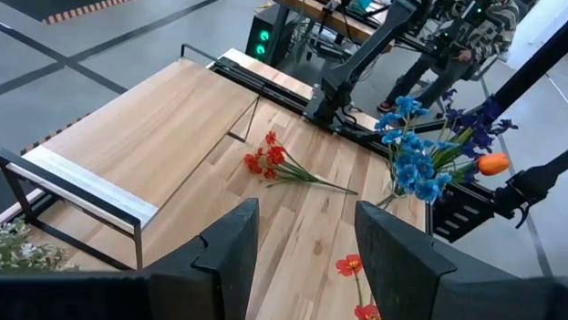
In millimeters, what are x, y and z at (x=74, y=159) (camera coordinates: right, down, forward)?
(-298, -1, 417)

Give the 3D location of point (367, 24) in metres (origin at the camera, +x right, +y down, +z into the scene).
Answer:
(0.488, -0.788, 1.712)

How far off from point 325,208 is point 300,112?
341 mm

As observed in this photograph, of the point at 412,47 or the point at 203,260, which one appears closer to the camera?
the point at 203,260

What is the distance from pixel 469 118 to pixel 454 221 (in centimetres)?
53.9

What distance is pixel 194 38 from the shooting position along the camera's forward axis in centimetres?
268.2

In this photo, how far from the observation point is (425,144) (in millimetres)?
496

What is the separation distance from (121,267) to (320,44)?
8.448 ft

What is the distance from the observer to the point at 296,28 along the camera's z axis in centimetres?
248.0

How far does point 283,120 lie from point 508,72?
5513mm

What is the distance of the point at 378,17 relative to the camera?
179.7 cm

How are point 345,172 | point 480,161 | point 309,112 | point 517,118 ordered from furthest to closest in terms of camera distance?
point 517,118, point 309,112, point 345,172, point 480,161

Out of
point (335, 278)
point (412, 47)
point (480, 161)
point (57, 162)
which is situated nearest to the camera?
point (57, 162)

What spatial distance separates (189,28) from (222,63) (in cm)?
217.3

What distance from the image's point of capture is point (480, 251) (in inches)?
78.08

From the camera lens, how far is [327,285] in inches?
22.25

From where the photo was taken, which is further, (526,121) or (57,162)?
(526,121)

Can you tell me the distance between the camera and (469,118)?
53.0cm

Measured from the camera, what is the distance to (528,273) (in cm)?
197.5

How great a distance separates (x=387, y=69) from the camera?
10.982 ft

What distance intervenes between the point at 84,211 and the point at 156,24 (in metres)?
2.76

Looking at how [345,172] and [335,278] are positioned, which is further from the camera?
[345,172]

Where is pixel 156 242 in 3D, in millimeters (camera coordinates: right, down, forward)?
(-227, 146, 523)
